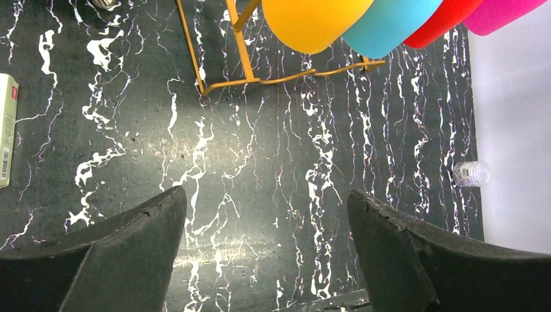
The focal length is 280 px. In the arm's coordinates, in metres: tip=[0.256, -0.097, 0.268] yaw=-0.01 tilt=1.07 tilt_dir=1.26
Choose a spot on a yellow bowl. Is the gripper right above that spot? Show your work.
Yellow bowl: pixel (308, 23)
Where the gripper would land: (177, 191)
Error right in the picture ≈ 0.063 m
Error up in the picture ≈ 0.140 m
Picture right, in the arm's axes = (cos(yaw), sin(yaw)) = (cos(-0.01), sin(-0.01)) = (1.000, -0.010)
Picture up, in the arm's axes = (-sin(yaw), cos(yaw)) = (0.010, 1.000)
Move = error right × picture right + error up × picture up = 0.063 × (1.000, -0.010) + 0.140 × (0.010, 1.000) = (0.064, 0.139) m
Goal = tip + move = (0.256, -0.097) + (0.064, 0.139) = (0.320, 0.042) m
Length of the move = √(0.064² + 0.139²) = 0.153 m
Lined up (within 0.02 m)? 0.153 ≥ 0.02, so no
